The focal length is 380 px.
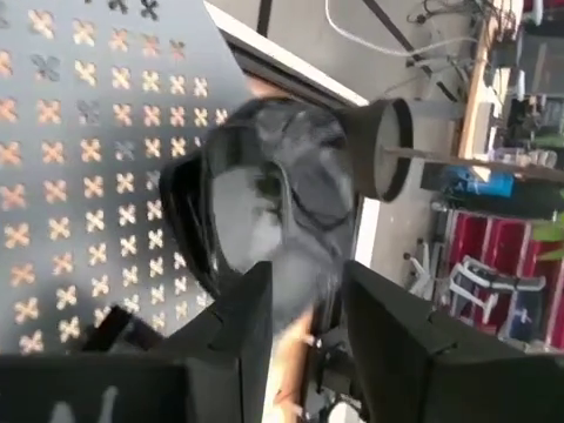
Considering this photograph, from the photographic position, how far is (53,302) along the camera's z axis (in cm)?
11.4

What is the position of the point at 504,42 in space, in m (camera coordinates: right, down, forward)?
(0.917, -0.694, 1.575)

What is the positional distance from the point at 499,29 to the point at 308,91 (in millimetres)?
1532

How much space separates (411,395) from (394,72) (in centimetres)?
298.2

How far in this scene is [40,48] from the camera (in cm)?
10.0

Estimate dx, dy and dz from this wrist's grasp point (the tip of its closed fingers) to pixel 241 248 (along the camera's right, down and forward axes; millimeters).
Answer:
(-22, -8, 17)

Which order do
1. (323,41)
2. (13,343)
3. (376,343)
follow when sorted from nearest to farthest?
(376,343) → (13,343) → (323,41)

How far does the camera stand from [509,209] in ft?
12.511

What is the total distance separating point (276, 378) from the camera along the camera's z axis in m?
0.489

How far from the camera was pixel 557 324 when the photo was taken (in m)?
3.401

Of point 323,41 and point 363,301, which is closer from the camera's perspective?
point 363,301

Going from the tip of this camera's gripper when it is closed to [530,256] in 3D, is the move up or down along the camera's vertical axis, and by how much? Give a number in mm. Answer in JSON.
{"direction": "down", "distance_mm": 398}

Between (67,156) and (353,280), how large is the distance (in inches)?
3.49

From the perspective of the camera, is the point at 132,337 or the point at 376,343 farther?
the point at 132,337

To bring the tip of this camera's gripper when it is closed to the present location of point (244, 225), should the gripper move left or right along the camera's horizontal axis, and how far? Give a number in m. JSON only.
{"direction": "left", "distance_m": 0.021}

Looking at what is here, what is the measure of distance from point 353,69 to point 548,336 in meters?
2.986

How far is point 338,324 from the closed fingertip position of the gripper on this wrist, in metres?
0.496

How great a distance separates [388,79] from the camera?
8.790 ft

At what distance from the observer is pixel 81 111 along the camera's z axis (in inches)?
4.39

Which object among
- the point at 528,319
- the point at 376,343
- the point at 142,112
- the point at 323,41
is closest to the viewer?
the point at 376,343

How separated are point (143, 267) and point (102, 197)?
0.031 m

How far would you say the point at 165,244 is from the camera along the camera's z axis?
145mm

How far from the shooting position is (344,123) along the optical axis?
0.427 metres

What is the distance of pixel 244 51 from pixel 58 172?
9.93 inches

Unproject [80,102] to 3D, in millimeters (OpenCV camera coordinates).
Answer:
(-60, -32, 111)

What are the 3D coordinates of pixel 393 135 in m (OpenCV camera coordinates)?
(0.130, -0.089, 0.448)
